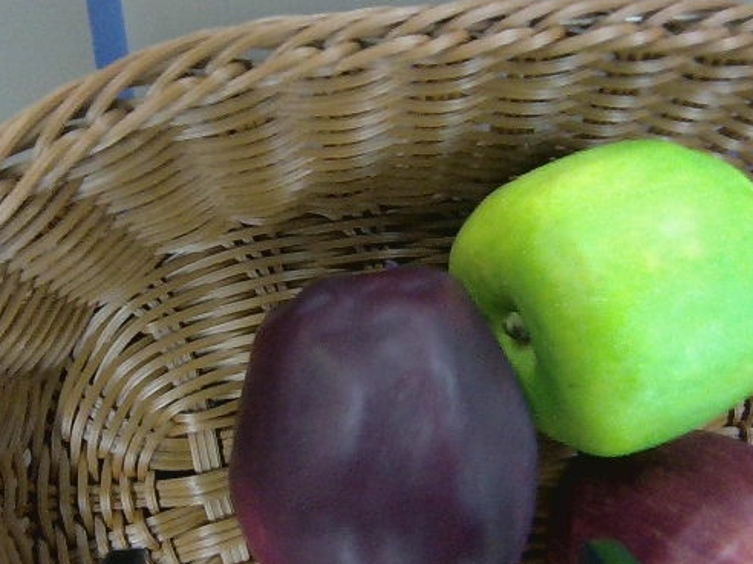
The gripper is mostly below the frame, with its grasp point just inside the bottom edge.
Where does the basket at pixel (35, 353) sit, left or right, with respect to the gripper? left
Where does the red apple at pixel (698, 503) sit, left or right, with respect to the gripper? right
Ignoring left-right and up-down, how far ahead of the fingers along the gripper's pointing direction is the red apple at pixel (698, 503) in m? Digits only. 0.030
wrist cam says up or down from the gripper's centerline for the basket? up
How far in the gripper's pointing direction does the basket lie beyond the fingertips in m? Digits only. 0.036
